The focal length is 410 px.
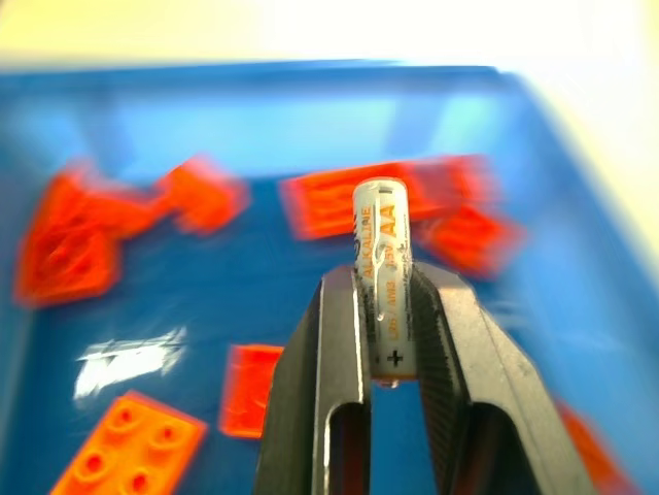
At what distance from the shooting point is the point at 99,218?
18.3 centimetres

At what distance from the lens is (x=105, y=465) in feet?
0.426

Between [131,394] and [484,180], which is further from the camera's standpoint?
[484,180]

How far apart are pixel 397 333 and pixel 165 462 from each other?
0.323 feet

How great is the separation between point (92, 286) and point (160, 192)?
5.3 cm

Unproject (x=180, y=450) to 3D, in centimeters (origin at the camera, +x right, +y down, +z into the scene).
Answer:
(-4.8, 6.8, 13.5)

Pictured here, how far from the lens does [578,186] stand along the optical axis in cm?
16.3

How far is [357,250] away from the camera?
0.325 ft

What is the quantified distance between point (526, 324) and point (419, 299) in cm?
12.3

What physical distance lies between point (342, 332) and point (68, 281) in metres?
0.150

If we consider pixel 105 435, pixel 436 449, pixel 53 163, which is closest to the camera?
pixel 436 449

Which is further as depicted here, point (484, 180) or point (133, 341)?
point (484, 180)

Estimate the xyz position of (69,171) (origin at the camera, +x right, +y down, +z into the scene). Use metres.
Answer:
(-0.115, -0.034, 0.182)

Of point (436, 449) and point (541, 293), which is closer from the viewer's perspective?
point (436, 449)

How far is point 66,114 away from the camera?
0.542 ft

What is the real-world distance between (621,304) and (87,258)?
0.213 metres

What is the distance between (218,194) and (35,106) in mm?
80

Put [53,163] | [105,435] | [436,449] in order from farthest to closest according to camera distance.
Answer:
[53,163], [105,435], [436,449]

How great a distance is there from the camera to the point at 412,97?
19.6 centimetres

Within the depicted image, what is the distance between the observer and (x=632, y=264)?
142 millimetres

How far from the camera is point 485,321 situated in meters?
0.068

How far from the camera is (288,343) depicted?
0.072 meters

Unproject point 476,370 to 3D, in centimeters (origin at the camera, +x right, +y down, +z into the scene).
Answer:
(2.3, 1.8, 6.0)
